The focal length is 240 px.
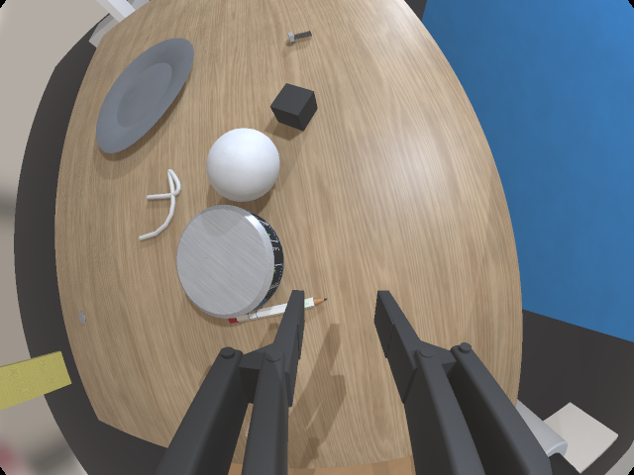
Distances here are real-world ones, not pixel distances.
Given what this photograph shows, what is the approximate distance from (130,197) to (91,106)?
0.885 ft

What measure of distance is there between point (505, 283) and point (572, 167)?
314 millimetres

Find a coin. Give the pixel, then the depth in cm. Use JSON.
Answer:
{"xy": [81, 317], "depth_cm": 22.3}

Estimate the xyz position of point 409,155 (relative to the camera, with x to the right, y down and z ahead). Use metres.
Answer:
(0.078, -0.069, 0.188)

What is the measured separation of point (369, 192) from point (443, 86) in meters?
0.142

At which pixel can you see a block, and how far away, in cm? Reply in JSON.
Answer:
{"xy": [294, 106], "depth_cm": 17.4}

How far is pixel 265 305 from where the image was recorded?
194 mm

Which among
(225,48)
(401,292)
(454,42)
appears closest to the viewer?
(401,292)

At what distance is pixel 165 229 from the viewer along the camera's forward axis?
0.211 metres

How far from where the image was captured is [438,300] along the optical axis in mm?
177

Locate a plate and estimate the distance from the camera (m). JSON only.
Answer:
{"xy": [143, 93], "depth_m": 0.229}

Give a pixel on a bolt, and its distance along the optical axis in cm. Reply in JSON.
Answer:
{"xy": [298, 37], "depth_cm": 20.2}

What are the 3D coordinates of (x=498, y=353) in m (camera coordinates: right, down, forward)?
(0.170, 0.109, 0.165)

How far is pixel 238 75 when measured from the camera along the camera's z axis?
0.702 feet

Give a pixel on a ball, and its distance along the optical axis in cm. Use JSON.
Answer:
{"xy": [243, 164], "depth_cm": 14.8}

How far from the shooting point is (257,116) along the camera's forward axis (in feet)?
0.678

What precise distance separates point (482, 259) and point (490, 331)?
6.7 cm

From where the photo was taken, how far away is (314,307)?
0.189 m

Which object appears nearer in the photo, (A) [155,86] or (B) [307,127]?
(B) [307,127]

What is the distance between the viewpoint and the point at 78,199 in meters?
0.239

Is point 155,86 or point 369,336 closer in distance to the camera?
point 369,336

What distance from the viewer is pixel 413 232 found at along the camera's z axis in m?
0.184

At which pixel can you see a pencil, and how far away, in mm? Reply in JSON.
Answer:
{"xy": [273, 311], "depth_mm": 185}
